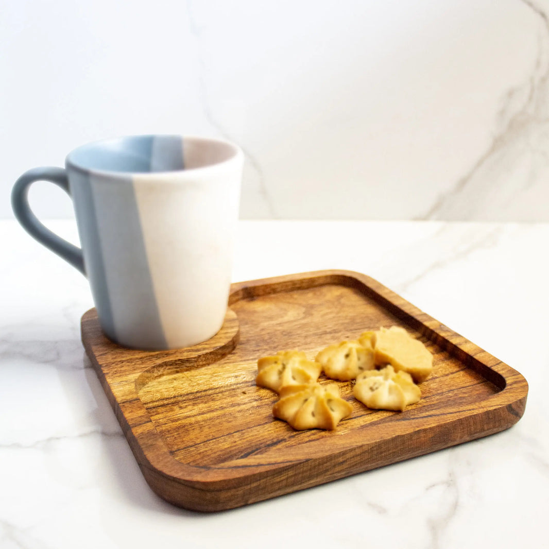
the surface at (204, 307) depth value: 20in.
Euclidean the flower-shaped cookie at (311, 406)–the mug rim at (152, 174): 5in.
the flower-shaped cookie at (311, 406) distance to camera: 18in.
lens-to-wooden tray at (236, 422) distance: 18in.
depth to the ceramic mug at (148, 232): 19in.
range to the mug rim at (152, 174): 18in.
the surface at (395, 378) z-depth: 19in.
